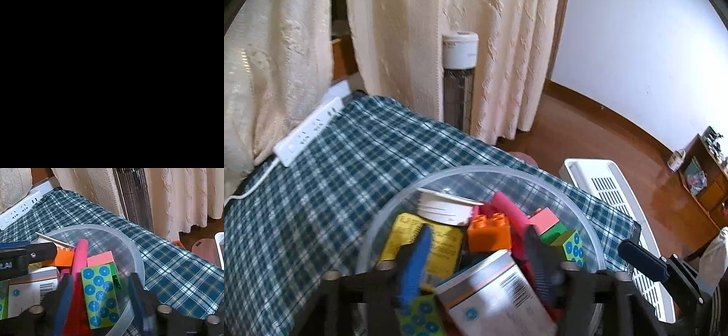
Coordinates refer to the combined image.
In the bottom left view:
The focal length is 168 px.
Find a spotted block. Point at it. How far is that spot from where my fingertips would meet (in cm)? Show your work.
Where the fingertips would meet: at (103, 280), depth ≈ 12.9 cm
Spotted block: at (99, 295), depth ≈ 14.6 cm
Ahead = object depth − fingertip depth = 14.6 − 12.9 = 1.7 cm
Right of the fingertips ≈ -0.3 cm
Down from the fingertips ≈ 2.0 cm
Distance = √(ahead² + right² + down²) = √(1.7² + (-0.3)² + 2.0²) = 2.6 cm
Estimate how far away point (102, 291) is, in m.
0.148
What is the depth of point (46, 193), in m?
0.637
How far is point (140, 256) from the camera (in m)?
0.179
